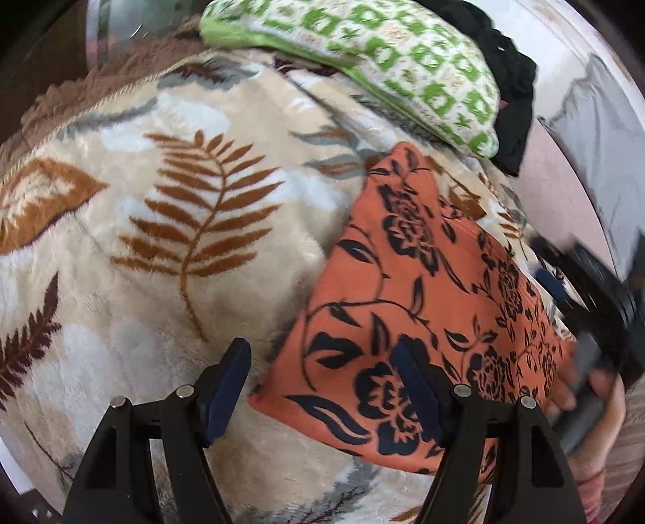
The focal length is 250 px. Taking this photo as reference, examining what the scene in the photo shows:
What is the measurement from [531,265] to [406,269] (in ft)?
1.212

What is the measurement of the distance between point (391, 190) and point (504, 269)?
0.604ft

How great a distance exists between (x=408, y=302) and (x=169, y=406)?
0.143 m

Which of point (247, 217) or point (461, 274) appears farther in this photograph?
point (461, 274)

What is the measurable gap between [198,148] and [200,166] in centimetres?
2.5

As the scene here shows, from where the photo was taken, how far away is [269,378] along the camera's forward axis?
11.2cm

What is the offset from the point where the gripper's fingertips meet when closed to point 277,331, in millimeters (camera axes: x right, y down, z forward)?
(-25, -3, 11)

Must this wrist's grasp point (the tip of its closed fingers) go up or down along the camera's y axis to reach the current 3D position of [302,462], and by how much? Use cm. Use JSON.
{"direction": "down", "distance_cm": 7.4}

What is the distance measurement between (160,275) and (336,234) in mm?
126

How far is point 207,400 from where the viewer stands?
0.067 metres

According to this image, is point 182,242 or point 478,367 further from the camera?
point 478,367

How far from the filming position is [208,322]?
12.4cm

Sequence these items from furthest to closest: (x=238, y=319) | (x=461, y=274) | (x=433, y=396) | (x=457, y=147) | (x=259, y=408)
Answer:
1. (x=457, y=147)
2. (x=461, y=274)
3. (x=238, y=319)
4. (x=259, y=408)
5. (x=433, y=396)

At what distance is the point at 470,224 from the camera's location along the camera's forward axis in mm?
239

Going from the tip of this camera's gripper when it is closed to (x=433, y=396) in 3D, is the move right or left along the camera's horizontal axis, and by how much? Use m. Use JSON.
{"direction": "right", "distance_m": 0.039}

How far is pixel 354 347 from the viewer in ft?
0.420

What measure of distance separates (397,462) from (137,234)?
214mm

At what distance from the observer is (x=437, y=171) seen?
277 millimetres

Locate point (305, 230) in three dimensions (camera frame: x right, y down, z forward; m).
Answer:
(-0.011, -0.033, 0.172)

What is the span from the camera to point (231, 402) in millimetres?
83

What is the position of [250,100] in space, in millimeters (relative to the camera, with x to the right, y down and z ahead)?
(-79, -198, 217)

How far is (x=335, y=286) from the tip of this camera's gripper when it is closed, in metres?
0.032

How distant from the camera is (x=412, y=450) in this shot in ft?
0.365

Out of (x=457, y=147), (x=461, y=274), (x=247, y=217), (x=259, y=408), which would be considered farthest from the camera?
(x=457, y=147)

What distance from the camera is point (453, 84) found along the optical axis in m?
0.213

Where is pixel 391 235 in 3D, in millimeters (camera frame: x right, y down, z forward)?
(49, -30, 167)
